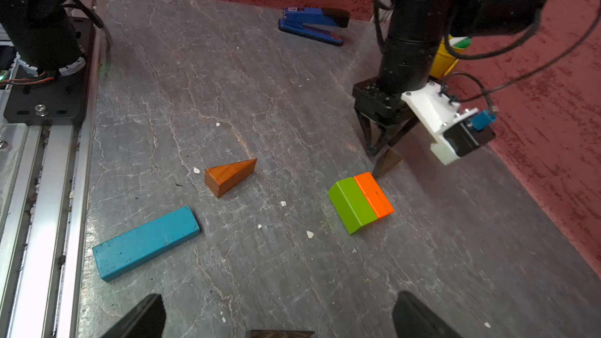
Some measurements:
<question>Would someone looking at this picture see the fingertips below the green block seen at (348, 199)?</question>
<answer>yes</answer>
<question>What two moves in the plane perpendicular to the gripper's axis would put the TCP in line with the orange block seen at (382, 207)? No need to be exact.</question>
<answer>right: 13 centimeters, down: 9 centimeters</answer>
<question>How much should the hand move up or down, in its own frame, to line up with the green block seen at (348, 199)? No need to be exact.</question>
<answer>down: 8 centimeters</answer>
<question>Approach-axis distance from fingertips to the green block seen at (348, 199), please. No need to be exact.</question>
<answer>around 20 centimeters</answer>
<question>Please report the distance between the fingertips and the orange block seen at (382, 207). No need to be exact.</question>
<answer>around 26 centimeters</answer>
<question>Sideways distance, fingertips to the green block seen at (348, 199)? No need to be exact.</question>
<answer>right: 9 centimeters</answer>
